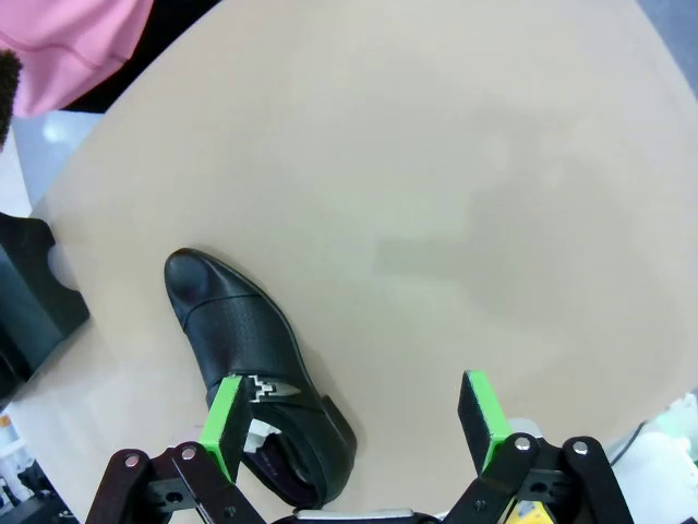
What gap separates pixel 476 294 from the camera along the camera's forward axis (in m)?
0.33

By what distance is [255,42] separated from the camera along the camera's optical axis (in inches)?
13.22

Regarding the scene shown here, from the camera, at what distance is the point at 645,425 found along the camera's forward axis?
1.335 ft

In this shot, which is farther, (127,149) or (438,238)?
(127,149)

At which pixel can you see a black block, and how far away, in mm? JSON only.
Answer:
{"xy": [33, 296], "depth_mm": 378}

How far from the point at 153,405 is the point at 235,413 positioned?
410 millimetres

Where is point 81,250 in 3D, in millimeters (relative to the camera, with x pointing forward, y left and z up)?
(435, 351, 26)

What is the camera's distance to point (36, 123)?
1619 millimetres

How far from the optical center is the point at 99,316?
44.5 centimetres

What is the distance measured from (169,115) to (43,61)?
10.12 inches

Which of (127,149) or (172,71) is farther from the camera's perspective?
(127,149)

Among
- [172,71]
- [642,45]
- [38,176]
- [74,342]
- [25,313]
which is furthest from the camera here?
[38,176]

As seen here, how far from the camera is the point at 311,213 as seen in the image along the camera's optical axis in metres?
0.35

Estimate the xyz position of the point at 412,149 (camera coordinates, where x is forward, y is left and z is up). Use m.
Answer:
(0.321, -0.054, 0.103)

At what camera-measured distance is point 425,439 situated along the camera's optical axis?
0.36m

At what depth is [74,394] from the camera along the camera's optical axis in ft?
1.62

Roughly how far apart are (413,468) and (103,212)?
0.46 metres

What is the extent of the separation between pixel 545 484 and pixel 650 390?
333mm
